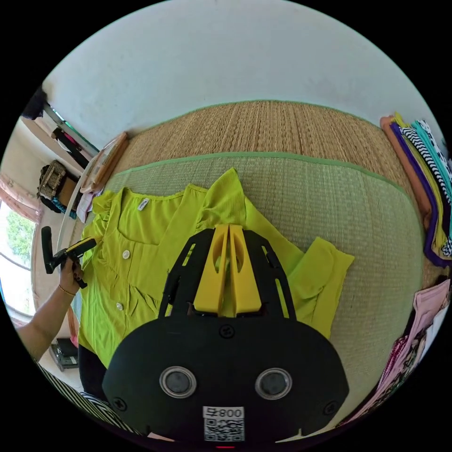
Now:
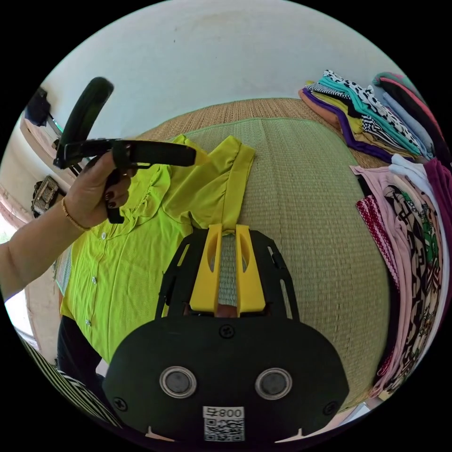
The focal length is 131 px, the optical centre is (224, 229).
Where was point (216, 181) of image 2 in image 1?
hidden
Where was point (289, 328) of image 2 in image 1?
on the gripper
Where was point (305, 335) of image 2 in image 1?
on the gripper
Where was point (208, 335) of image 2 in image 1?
on the gripper
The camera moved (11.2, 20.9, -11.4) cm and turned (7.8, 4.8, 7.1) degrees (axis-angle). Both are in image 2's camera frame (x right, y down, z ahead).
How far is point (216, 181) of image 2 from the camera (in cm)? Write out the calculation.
In image 1: hidden, so can't triangulate
Depth ≈ 22.0 cm
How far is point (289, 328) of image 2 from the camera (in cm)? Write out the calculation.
In image 1: it moves with the camera, so can't triangulate
Depth ≈ 4.3 cm
